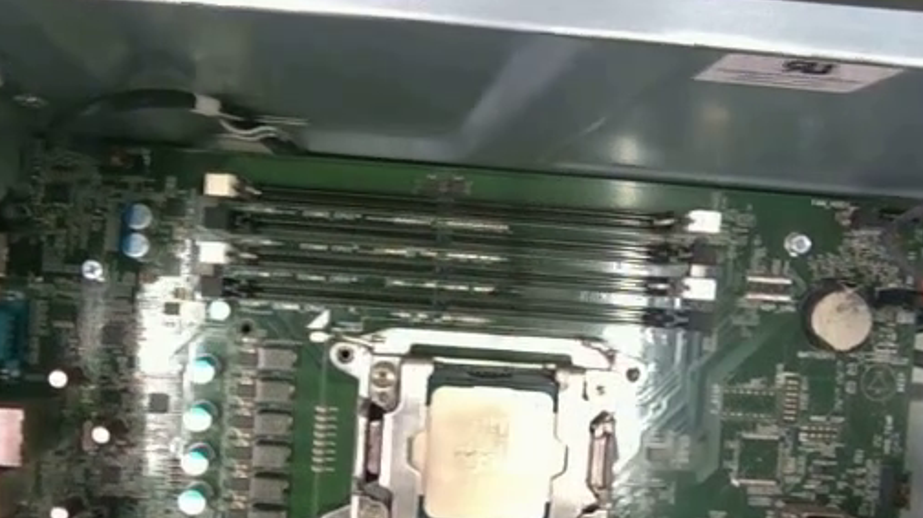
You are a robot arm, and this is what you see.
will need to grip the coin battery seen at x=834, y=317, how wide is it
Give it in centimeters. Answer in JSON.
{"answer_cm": 2.3}

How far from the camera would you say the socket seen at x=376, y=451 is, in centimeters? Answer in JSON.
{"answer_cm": 23.3}

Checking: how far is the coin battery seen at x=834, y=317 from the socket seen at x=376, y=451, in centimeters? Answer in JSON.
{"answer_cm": 15.6}

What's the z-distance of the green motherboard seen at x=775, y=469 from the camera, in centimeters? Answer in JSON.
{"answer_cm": 24.2}

